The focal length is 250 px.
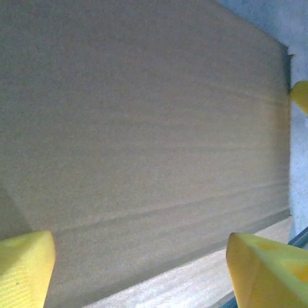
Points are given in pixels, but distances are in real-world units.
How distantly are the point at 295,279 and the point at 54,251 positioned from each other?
0.079m

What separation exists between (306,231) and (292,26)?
0.349m

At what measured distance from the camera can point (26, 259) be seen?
7.1cm

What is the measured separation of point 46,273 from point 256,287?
2.70 inches

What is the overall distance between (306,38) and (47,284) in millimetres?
503

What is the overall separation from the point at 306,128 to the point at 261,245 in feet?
1.391

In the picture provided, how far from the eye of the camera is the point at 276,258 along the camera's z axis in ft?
0.235

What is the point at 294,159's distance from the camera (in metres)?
0.403

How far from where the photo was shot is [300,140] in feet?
1.366

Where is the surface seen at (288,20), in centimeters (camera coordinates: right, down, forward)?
(19.5, -19.4, 37.4)

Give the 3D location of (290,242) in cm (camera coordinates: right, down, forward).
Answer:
(21.6, 14.0, 40.8)

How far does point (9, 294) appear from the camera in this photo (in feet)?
0.204

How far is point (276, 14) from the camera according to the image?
34.5 cm

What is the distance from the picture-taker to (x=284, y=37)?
1.191 feet

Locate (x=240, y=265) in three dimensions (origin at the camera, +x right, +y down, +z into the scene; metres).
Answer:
(0.028, 0.037, 0.084)

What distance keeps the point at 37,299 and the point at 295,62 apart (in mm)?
448

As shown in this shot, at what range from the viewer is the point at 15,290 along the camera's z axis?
0.065 meters

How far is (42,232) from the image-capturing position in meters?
0.084

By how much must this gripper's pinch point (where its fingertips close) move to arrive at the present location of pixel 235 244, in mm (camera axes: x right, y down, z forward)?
(34, -3, -5)
